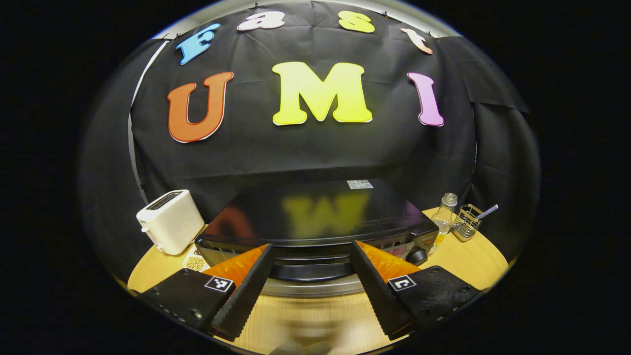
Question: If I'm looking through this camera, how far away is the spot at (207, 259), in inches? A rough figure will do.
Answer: 6 inches.

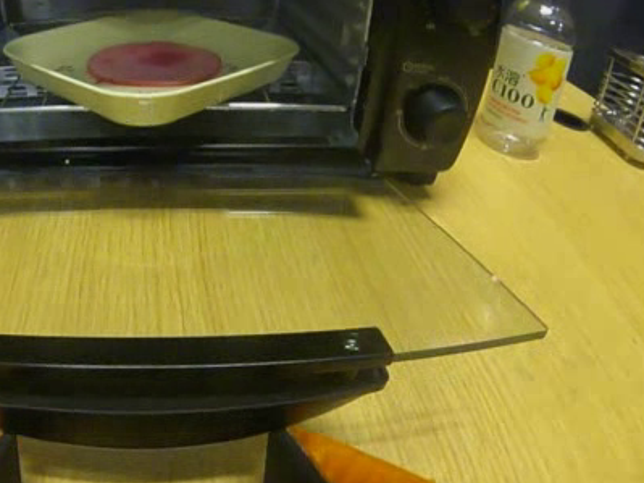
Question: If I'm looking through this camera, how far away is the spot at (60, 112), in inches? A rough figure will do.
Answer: 9 inches.

